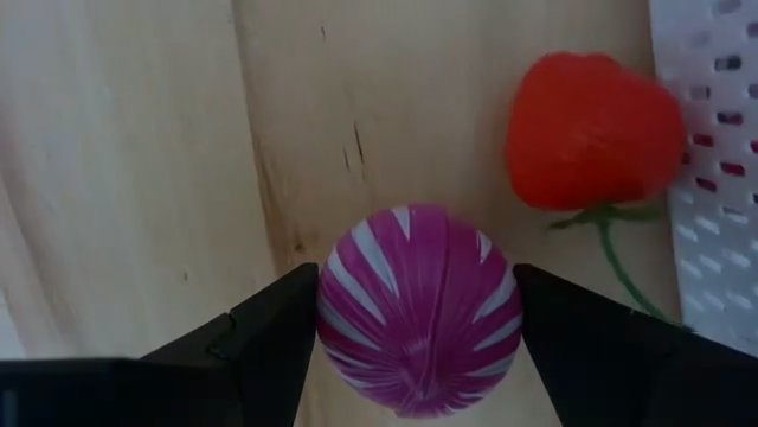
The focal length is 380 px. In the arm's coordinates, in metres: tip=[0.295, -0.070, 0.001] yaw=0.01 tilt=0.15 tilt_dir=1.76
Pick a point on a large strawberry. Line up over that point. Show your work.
Large strawberry: at (596, 126)
Spot straight below the gripper: (417, 284)
Offset right in the image ≈ 0.038 m
Offset up in the image ≈ 0.044 m
Image right, in the arm's axes = (cos(yaw), sin(yaw)) = (cos(0.01), sin(0.01)) = (1.000, 0.010)
Image up, in the arm's axes = (-sin(yaw), cos(yaw)) = (-0.010, 1.000)
Move = offset right × image right + offset up × image up = 0.038 × (1.000, 0.010) + 0.044 × (-0.010, 1.000) = (0.038, 0.044) m
Target = tip + move = (0.295, -0.070) + (0.038, 0.044) = (0.333, -0.026) m
Length of the move = √(0.038² + 0.044²) = 0.058 m
Lined up before moving (within 0.02 m)? 0.058 ≥ 0.02, so no
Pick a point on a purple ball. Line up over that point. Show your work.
Purple ball: at (419, 300)
Spot straight below the gripper: (417, 284)
Offset right in the image ≈ 0.000 m
Offset up in the image ≈ 0.005 m (measured parallel to the ground, though from here the point appears below the landing spot)
Image right, in the arm's axes = (cos(yaw), sin(yaw)) = (cos(0.01), sin(0.01)) = (1.000, 0.010)
Image up, in the arm's axes = (-sin(yaw), cos(yaw)) = (-0.010, 1.000)
Move = offset right × image right + offset up × image up = 0.000 × (1.000, 0.010) + 0.005 × (-0.010, 1.000) = (0.000, 0.005) m
Target = tip + move = (0.295, -0.070) + (0.000, 0.005) = (0.295, -0.065) m
Length of the move = √(0.000² + 0.005²) = 0.005 m
Lined up before moving (within 0.02 m)? 0.005 < 0.02, so yes
